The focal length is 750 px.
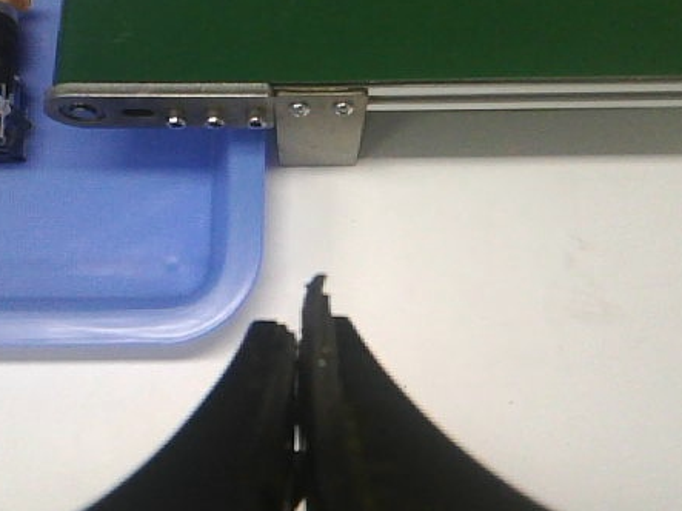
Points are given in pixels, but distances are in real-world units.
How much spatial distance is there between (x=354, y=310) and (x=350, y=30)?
0.376 ft

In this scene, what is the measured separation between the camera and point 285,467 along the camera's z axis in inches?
3.55

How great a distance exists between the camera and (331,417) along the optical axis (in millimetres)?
86

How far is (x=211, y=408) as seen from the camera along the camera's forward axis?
0.090m

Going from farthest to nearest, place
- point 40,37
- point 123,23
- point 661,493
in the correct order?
point 40,37 → point 661,493 → point 123,23

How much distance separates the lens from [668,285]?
12.76 inches

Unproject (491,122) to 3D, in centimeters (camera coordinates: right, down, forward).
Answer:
(6.6, -5.9, 33.2)

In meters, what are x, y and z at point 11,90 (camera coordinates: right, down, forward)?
(-0.136, -0.068, 0.302)

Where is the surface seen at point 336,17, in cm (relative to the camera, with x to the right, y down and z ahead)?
(-0.2, -8.5, 26.5)

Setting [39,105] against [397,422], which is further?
[39,105]

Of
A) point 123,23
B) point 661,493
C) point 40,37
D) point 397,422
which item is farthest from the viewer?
point 40,37

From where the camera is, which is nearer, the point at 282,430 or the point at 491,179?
the point at 282,430

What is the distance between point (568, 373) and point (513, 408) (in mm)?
27

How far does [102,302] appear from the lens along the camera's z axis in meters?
0.294

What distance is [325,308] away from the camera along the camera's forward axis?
119mm

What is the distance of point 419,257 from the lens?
0.321 meters

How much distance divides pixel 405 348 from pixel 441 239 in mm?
49

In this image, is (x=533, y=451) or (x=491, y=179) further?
(x=491, y=179)

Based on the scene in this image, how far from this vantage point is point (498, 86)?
26.3cm

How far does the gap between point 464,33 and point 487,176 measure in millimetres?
81

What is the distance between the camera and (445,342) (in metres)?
0.314

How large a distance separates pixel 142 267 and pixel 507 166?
16.1 cm

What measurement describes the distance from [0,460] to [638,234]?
0.888 feet
